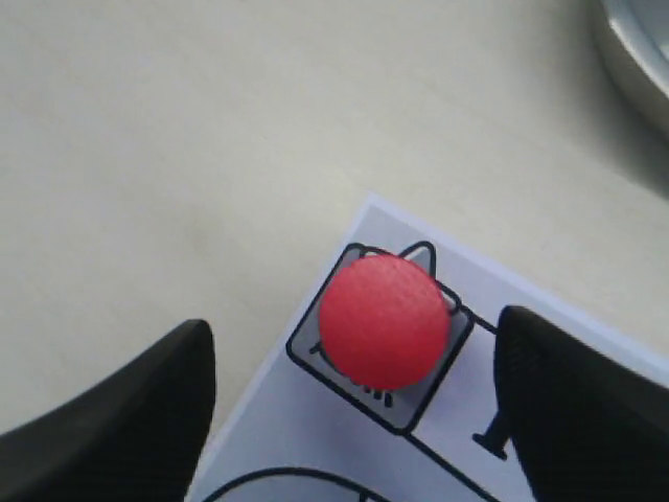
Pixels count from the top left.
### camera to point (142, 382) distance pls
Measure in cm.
~8.6 cm

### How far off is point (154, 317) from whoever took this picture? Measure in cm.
~20.3 cm

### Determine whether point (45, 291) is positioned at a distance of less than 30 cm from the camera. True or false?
true

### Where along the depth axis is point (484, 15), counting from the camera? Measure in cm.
~20.0 cm

